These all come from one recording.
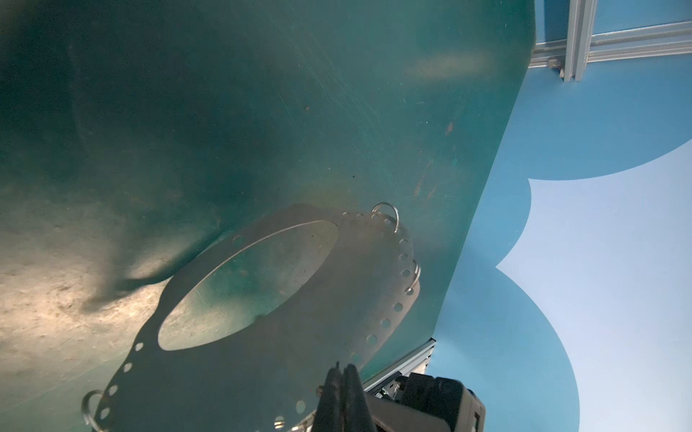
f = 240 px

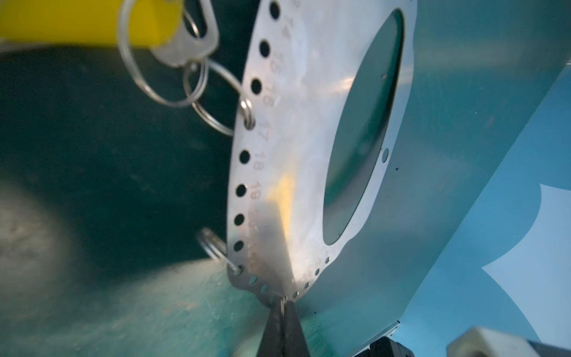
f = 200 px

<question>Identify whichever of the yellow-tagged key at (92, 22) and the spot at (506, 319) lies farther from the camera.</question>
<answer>the spot at (506, 319)</answer>
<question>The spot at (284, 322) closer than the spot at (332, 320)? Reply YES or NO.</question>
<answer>YES</answer>
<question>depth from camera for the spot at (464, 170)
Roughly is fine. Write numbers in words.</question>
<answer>thirty centimetres</answer>
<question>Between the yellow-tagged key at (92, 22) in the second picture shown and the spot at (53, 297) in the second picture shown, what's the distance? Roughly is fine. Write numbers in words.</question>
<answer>eight centimetres</answer>
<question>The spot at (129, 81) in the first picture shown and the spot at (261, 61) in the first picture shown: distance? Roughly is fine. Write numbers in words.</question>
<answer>seven centimetres</answer>
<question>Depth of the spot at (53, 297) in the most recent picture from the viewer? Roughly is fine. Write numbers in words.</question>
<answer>six centimetres</answer>
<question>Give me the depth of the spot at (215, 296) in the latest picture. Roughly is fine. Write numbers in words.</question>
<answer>eleven centimetres</answer>
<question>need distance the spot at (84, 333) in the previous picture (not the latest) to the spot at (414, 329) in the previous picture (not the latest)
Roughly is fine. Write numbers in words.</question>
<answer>fifty-three centimetres</answer>
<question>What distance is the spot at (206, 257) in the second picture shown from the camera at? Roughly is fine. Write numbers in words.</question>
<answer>nine centimetres</answer>
